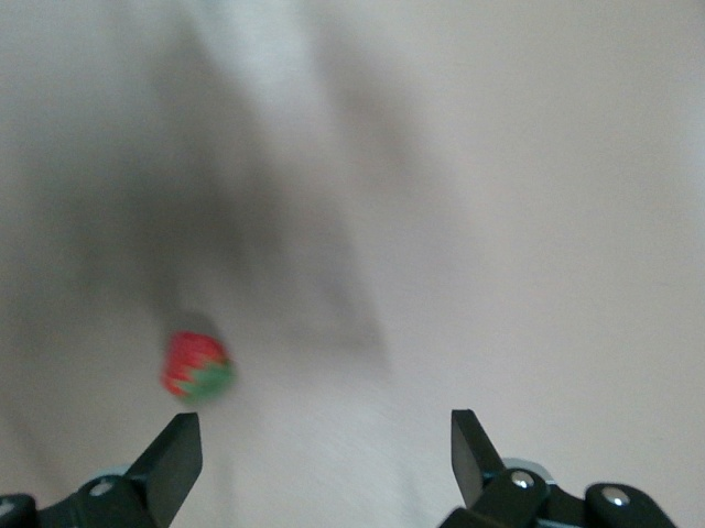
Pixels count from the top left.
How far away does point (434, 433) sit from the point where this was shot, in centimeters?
Depth: 23 cm.
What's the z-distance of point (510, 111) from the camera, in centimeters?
The camera is 26 cm from point (510, 111).
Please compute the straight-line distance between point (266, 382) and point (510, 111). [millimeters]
The distance is about 214 mm.
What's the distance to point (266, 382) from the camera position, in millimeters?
Somewhere near 219 mm.
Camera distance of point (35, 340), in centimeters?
About 21 cm from the camera.
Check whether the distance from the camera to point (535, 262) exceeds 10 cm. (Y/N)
Y
